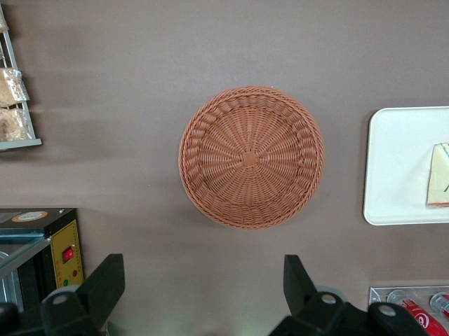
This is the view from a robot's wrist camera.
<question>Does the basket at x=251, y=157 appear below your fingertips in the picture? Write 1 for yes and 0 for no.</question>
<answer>0</answer>
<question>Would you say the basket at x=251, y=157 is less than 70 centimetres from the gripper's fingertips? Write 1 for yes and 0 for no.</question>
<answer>1</answer>
